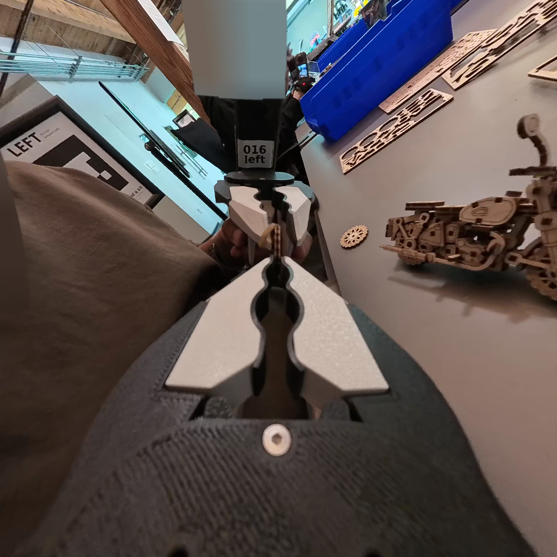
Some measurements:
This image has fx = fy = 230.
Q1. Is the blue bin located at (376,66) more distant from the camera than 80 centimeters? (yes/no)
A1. no

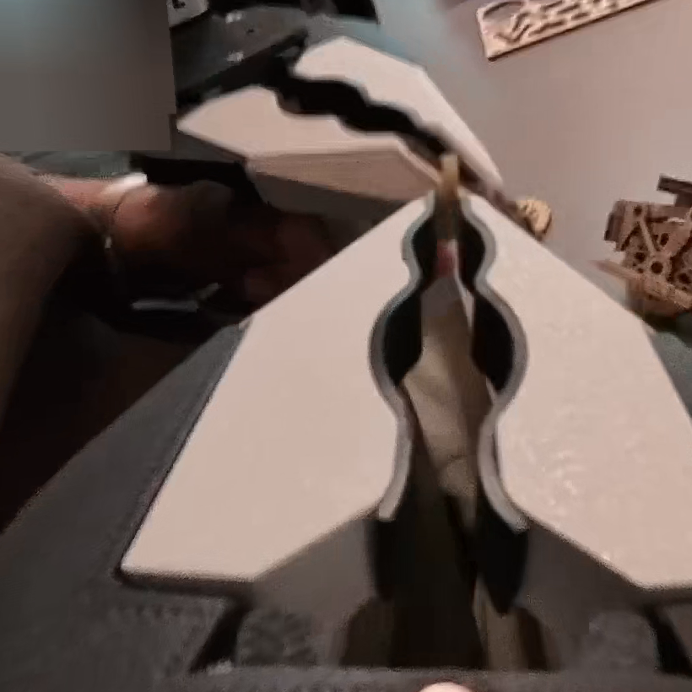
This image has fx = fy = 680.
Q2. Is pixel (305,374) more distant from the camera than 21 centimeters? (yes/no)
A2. no

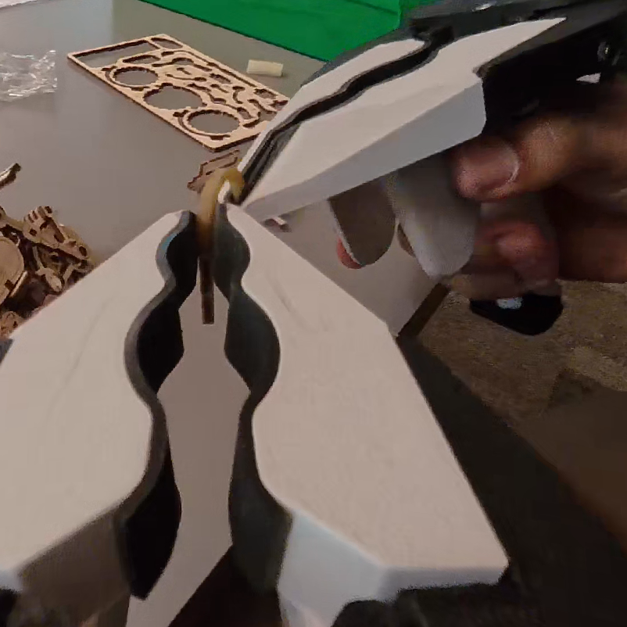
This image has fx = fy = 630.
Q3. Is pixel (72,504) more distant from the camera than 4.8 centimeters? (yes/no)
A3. yes

